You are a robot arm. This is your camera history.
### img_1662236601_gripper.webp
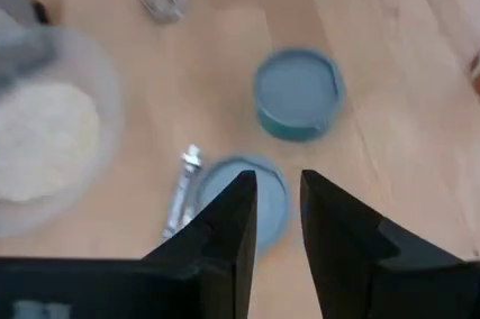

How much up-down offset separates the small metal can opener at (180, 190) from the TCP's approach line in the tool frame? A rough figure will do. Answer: Down 0.08 m.
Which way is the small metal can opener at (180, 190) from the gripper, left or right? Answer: Left.
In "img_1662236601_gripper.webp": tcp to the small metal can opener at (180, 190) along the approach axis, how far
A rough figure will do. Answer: 0.13 m.
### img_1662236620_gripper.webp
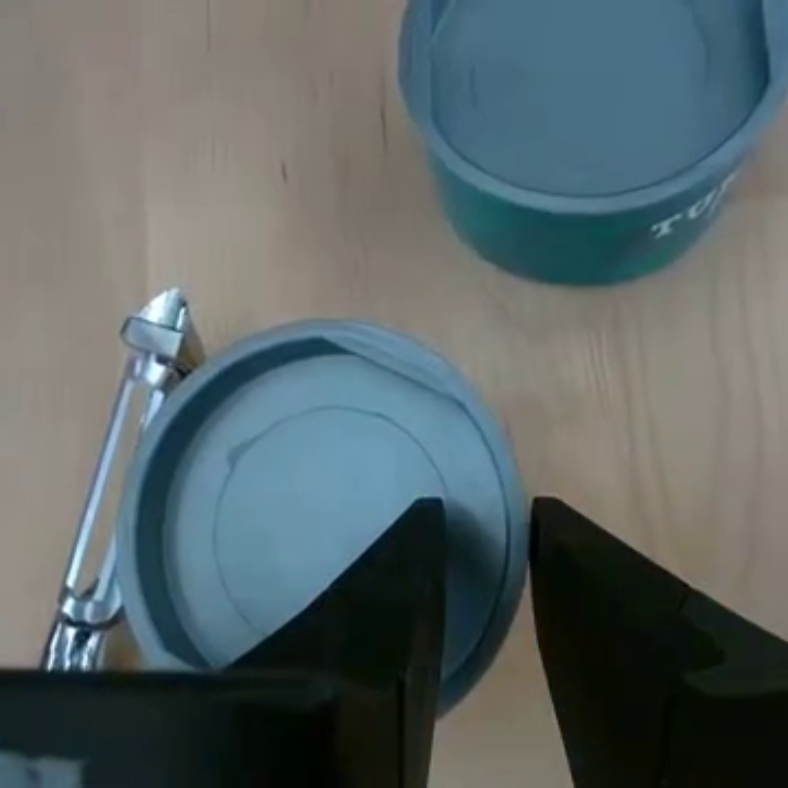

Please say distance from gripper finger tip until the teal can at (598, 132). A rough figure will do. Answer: 0.07 m.
